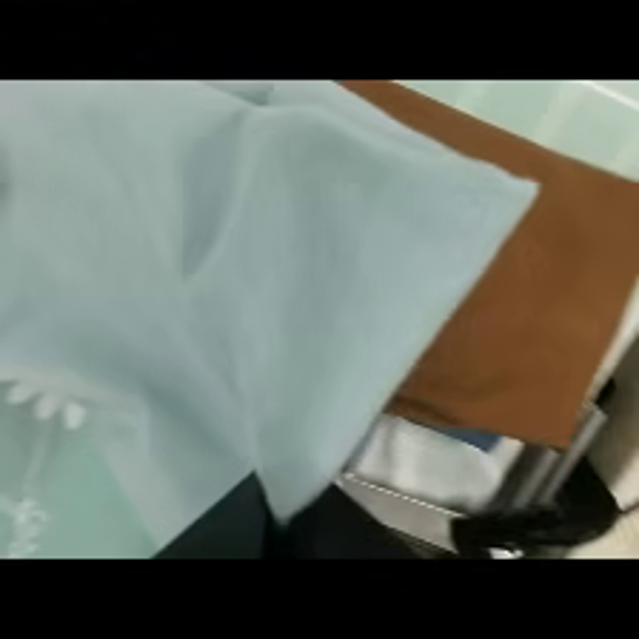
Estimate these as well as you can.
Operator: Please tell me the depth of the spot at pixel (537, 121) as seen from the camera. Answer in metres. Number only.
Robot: 0.408
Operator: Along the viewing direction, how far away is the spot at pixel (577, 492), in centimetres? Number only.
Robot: 47.4
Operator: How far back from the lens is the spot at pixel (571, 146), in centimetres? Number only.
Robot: 41.1
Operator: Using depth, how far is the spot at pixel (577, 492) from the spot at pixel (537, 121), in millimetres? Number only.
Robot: 259
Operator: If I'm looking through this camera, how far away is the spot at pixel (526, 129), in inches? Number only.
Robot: 16.1
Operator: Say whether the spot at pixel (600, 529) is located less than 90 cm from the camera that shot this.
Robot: Yes.
